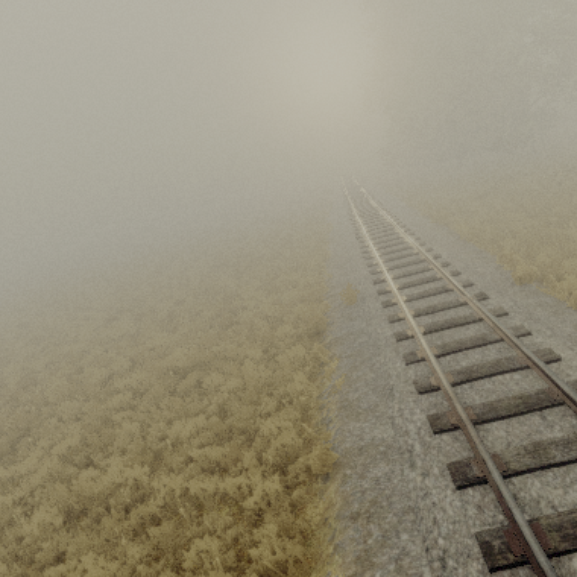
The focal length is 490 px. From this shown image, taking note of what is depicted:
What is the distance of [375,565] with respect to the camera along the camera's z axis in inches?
213

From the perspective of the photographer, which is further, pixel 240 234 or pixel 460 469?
pixel 240 234

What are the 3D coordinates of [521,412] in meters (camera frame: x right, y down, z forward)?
(3.41, 1.80, 6.83)

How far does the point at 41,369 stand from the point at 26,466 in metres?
8.41

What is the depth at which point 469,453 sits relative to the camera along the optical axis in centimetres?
642

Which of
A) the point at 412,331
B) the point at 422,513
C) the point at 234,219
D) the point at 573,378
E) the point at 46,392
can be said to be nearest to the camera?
the point at 422,513

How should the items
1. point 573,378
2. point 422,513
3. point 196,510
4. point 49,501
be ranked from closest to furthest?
1. point 422,513
2. point 573,378
3. point 196,510
4. point 49,501

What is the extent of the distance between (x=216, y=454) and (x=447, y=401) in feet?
13.6

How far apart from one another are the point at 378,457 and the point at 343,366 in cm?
350

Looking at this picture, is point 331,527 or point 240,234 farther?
point 240,234

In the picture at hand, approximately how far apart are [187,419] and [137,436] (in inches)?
42.7

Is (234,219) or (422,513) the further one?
(234,219)

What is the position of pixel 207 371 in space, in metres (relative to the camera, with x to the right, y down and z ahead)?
(-2.14, 2.24, 13.45)

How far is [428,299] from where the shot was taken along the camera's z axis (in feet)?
41.1

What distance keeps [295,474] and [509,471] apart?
3.51 m

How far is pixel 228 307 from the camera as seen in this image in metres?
18.6

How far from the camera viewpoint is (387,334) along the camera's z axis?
1112cm

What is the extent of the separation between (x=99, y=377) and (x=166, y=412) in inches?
196

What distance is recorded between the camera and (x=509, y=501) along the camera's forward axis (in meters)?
5.14

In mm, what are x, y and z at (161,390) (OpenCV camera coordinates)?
(-3092, 2548, 12439)
